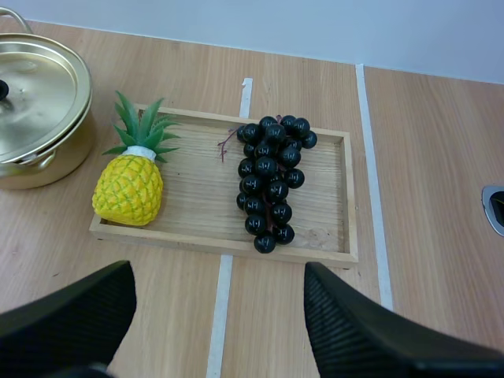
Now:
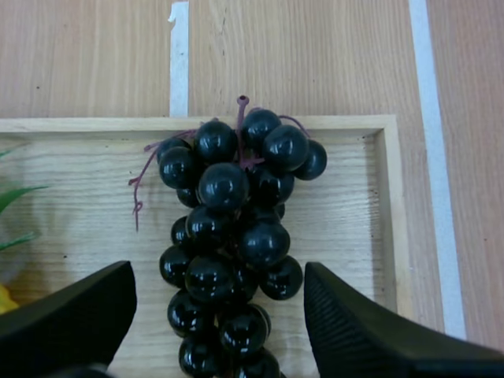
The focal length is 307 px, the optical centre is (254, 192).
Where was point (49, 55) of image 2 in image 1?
[180, 89]
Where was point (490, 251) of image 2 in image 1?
[397, 206]
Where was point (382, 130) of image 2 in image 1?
[342, 138]
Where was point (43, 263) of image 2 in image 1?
[166, 175]
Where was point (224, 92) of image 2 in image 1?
hidden
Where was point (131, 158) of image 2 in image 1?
[219, 136]
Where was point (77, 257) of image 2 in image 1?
[185, 175]
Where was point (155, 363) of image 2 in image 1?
[219, 231]
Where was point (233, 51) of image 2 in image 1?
[272, 101]
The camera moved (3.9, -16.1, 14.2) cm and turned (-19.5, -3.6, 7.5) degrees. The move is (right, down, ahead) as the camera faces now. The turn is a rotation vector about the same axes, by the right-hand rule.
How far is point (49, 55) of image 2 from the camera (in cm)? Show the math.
In image 1: (180, 89)
Lens distortion: small
Corrected for the turn = (180, 89) rotated by (19.5, 3.6, -7.5) degrees = (165, -32)
Parallax in x = 165 - 49 = 116 px
Pixels from centre = 165 - 254 = -89 px
Depth = (focal length * move right - pixels from centre * move ahead) / parallax = (307 * 3.9 - (-89) * 14.2) / 116 = (1197.3 - (-1263.8)) / 116 = 2461.1 / 116 = 21.2 cm
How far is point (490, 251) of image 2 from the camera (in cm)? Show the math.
In image 1: (397, 206)
Lens distortion: small
Corrected for the turn = (397, 206) rotated by (19.5, 3.6, -7.5) degrees = (424, 75)
Parallax in y = 75 - 251 = -176 px
Pixels from centre = 75 - 192 = -117 px
Depth = (focal length * move down - pixels from centre * move ahead) / parallax = (307 * (-16.1) - (-117) * 14.2) / (-176) = (-4942.7 - (-1661.4)) / (-176) = -3281.3 / (-176) = 18.6 cm
